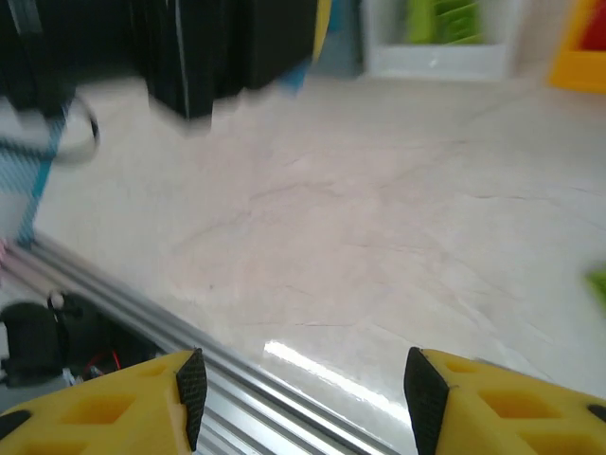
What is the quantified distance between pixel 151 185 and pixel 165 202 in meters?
0.040

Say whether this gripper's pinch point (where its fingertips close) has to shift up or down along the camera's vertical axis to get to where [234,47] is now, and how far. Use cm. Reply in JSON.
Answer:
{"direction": "up", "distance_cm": 10.2}

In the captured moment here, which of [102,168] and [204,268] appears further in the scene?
[102,168]

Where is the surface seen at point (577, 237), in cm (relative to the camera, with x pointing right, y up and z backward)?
(21.8, -0.7, -28.8)

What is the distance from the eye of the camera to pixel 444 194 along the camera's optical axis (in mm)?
337

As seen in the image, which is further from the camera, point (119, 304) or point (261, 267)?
point (119, 304)

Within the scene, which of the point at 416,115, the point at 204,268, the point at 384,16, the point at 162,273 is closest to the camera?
the point at 384,16

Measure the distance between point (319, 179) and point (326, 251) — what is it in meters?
0.077

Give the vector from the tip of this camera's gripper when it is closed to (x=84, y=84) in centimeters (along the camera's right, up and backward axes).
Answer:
(-7.6, 8.5, -3.5)

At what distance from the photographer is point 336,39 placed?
0.334 m

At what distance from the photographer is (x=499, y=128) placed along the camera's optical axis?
323 millimetres

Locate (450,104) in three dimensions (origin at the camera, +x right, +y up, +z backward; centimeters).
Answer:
(14.1, 11.6, -34.5)

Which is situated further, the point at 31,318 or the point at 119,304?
the point at 119,304

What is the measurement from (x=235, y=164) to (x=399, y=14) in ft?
0.773

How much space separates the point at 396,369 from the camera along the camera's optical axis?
1.101 ft

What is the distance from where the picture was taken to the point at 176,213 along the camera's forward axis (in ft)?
1.586

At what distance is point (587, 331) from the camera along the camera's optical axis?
277 millimetres

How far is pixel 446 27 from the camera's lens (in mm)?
330

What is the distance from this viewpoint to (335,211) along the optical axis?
383 millimetres

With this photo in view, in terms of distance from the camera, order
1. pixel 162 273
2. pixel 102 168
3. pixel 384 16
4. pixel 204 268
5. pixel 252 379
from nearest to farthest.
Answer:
pixel 384 16 < pixel 252 379 < pixel 204 268 < pixel 162 273 < pixel 102 168

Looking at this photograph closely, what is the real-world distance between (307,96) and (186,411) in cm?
38.8

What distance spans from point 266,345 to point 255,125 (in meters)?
0.253

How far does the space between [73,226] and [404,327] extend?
1.706 feet

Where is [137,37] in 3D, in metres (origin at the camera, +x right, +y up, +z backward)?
(-0.055, 0.066, -0.127)

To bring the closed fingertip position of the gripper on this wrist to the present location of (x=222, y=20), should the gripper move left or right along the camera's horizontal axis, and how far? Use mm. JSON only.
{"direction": "left", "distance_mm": 27}

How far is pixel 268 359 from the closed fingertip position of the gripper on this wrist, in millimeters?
322

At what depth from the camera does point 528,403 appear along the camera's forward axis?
6.7 cm
